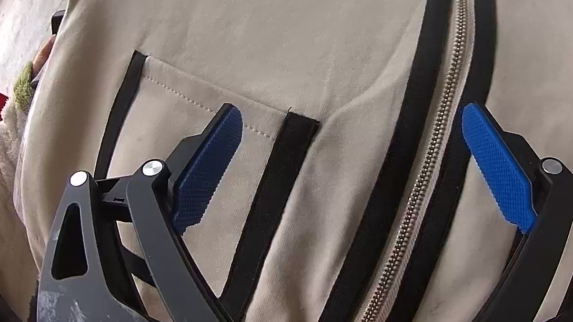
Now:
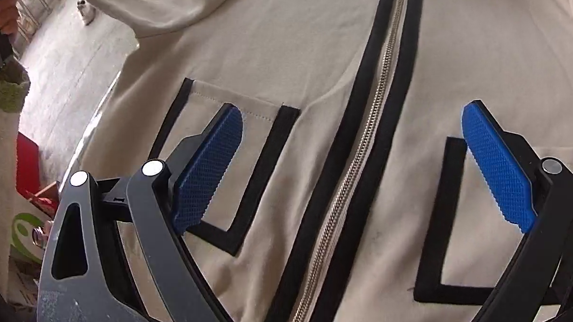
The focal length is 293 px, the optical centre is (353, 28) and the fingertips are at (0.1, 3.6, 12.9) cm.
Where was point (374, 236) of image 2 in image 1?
[433, 307]
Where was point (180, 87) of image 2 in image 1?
[128, 66]
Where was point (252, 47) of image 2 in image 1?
[236, 0]
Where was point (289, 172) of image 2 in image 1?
[306, 226]
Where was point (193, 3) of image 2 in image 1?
out of view
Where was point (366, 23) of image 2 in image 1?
out of view
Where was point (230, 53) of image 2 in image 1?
[201, 9]
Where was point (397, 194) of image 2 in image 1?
[468, 254]
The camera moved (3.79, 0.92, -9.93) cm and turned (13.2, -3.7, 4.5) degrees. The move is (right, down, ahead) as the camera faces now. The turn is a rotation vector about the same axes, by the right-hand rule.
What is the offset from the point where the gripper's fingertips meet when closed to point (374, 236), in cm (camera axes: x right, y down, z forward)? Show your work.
Match in image 1: (433, 307)
Lens distortion: too large to triangulate
Depth ≈ 14.9 cm
Right of the camera ≈ 1.3 cm
Down from the camera ≈ 13.0 cm
From the fingertips = (right, down, depth) - fingertips = (1.3, 13.0, 14.9) - (0.1, 3.6, 12.9) = (1.2, 9.4, 2.0) cm
Would the fingertips close on that exact spot? no
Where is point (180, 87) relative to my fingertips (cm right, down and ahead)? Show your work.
Match in image 1: (128, 66)
Lens distortion: large, but it mostly cancels out here
Corrected for the turn = (128, 66) rotated by (-13.2, 3.7, -4.5) degrees = (150, 152)
Disparity in y = 152 - 87 = 65 px
Pixels from centre = 152 - 28 = 124 px
Depth = (focal length × move down - pixels from centre × move ahead) / disparity = (293 × 0.92 - 124 × (-9.93)) / 65 = (269.56 - (-1231.32)) / 65 = 1500.88 / 65 = 23.1 cm
Right of the camera ≈ -15.9 cm
Down from the camera ≈ 5.5 cm
From the fingertips = (right, down, depth) - fingertips = (-15.9, 5.5, 23.1) - (0.1, 3.6, 12.9) = (-16.0, 1.9, 10.2) cm
Would the fingertips close on that exact spot? no
